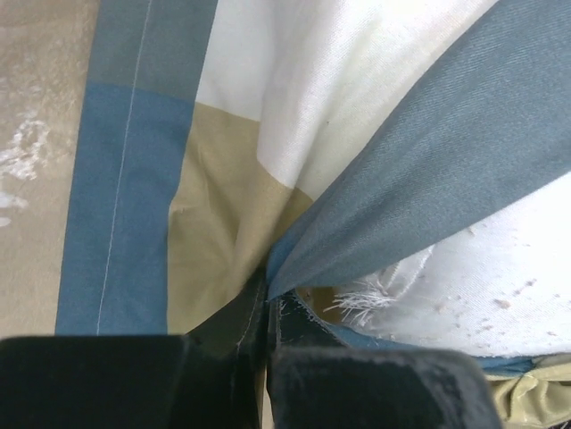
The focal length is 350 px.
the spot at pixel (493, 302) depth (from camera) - 119 millimetres
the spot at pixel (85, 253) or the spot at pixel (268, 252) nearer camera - the spot at pixel (268, 252)
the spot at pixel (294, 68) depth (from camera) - 108 millimetres
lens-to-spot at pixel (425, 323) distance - 123 millimetres
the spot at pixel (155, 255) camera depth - 166 millimetres
